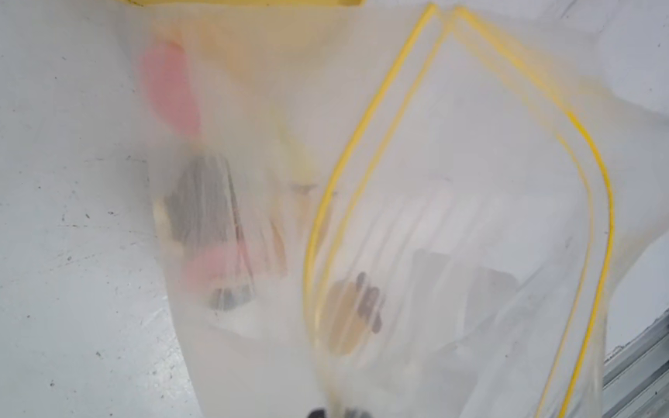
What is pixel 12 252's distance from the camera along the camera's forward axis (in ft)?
0.804

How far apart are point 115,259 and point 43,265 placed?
0.032 meters

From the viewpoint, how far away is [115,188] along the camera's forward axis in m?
0.256

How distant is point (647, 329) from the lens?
440 millimetres

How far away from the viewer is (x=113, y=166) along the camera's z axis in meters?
0.253

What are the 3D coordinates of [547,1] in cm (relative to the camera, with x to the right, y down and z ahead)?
(14.0, -12.8, 33.0)

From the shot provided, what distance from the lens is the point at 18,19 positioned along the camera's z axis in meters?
0.221

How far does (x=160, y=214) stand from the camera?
0.267 metres

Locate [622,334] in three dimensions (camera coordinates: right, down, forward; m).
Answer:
(0.226, 0.090, 0.429)

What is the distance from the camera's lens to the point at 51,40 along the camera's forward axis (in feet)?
0.749

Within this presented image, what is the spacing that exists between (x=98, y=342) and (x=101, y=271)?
0.034 metres

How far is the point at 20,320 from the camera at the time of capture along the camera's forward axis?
25.4cm
